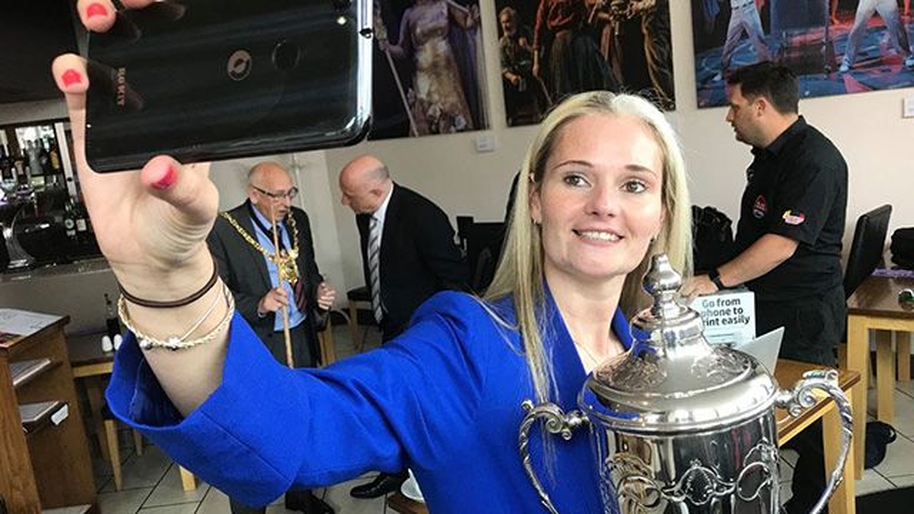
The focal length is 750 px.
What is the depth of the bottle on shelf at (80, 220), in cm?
489.5
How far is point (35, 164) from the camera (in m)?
5.391
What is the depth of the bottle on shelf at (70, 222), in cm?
486.9
